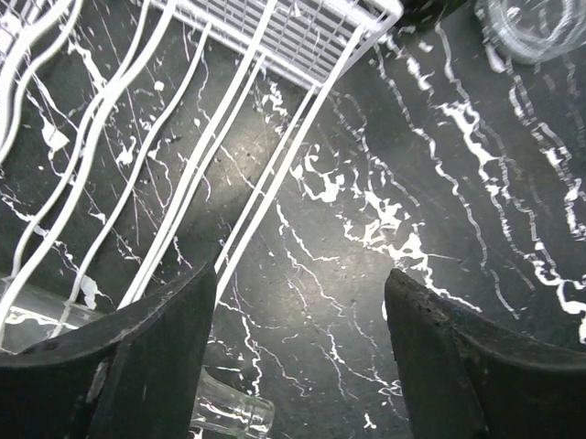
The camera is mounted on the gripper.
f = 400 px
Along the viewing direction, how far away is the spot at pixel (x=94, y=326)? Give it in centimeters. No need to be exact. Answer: 9
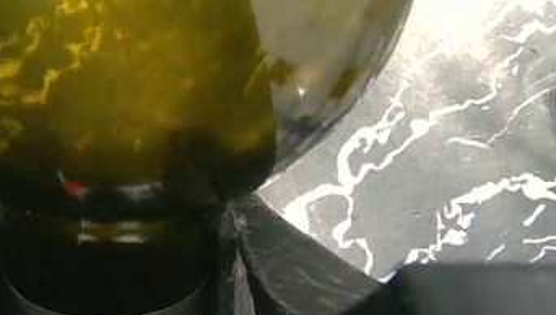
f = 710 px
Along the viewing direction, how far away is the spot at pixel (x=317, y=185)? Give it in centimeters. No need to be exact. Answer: 33
